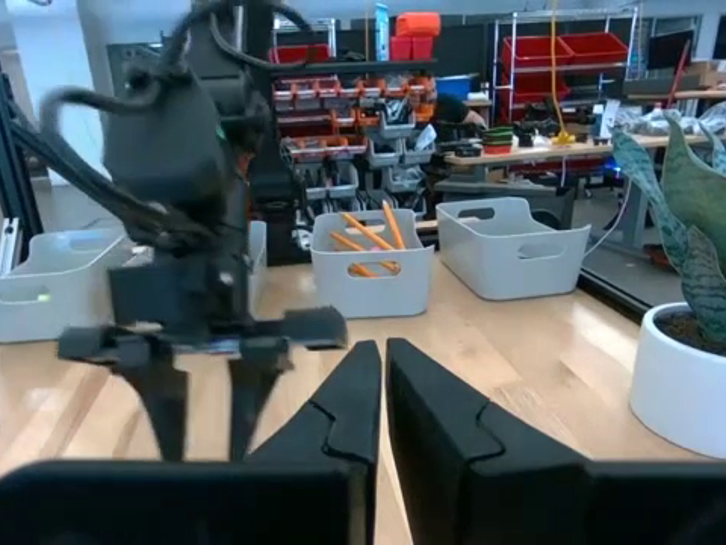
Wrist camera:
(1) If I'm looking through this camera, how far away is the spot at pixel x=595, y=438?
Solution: About 14.0 inches
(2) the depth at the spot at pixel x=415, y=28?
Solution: About 87.4 inches
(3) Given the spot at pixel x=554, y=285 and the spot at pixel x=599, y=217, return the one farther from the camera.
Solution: The spot at pixel x=599, y=217
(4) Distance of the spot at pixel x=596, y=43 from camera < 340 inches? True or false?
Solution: True
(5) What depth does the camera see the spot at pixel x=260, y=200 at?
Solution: About 27.9 inches
